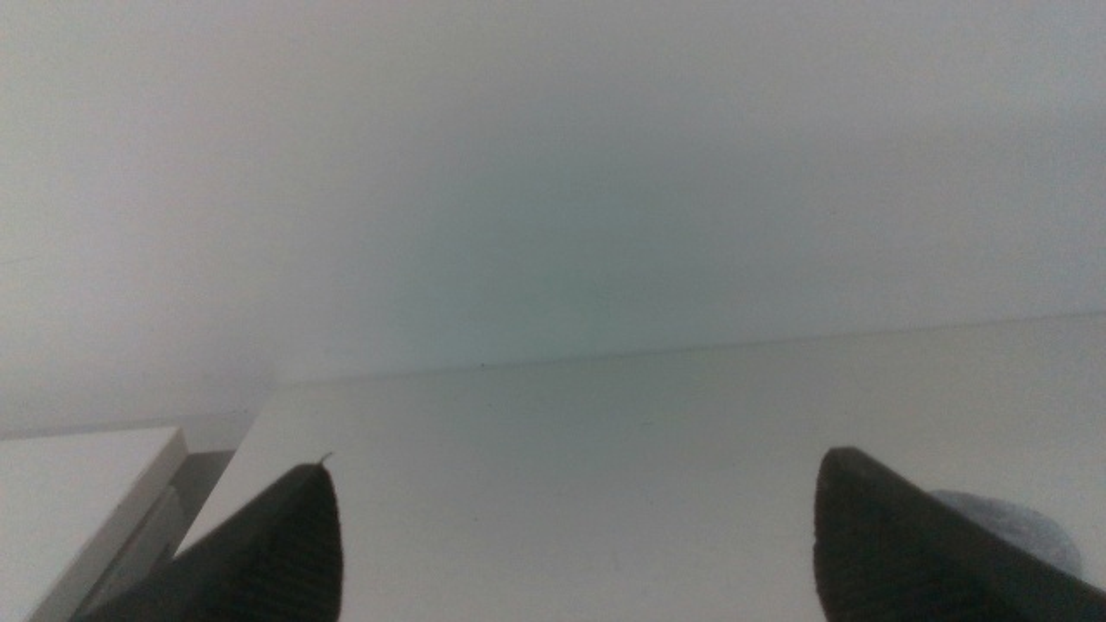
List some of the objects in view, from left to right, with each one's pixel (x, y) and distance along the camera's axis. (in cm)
- white cabinet: [69, 503]; 51.6 cm
- white cabinet: [678, 486]; 48.6 cm

